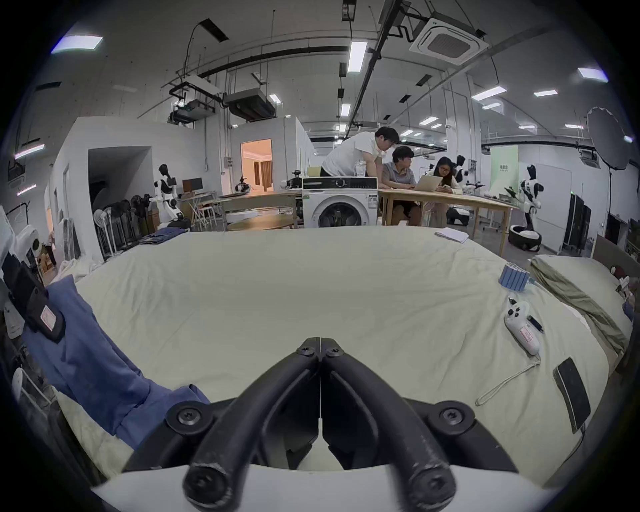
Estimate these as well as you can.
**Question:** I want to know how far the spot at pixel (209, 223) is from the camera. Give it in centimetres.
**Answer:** Estimated at 415.2 cm.

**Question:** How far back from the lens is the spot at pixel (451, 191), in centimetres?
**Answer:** The camera is 183.4 cm from the spot at pixel (451, 191).

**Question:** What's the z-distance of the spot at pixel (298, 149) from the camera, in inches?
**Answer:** It's 227.4 in away.

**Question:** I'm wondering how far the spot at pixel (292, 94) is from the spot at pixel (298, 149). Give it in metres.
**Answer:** The distance is about 3.283 m.

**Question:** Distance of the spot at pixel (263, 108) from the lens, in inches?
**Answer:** It's about 170.4 in away.

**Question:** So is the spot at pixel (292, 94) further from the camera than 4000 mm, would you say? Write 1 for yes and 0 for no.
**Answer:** 1

